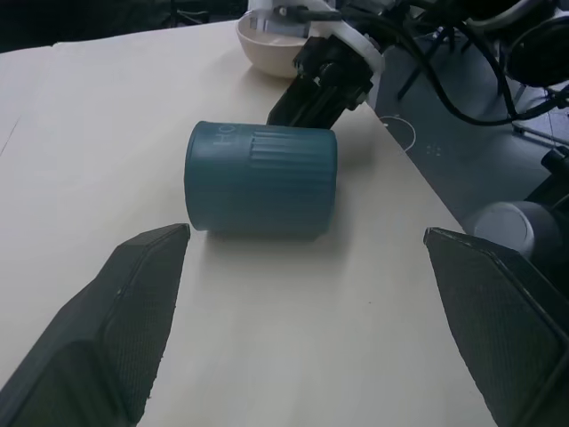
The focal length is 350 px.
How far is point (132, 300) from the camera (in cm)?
6.5
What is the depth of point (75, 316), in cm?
5.9
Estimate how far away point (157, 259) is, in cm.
7.7
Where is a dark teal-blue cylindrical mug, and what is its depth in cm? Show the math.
Location: (258, 178)
Edges: (184, 175), (335, 183)
Apparent size = √((335 - 184)² + (183 - 175)²) = 151 px
True size ≈ 10.4 cm
Depth = focal length × true size / apparent size = 350 × 10.4 / 151 = 24.1 cm
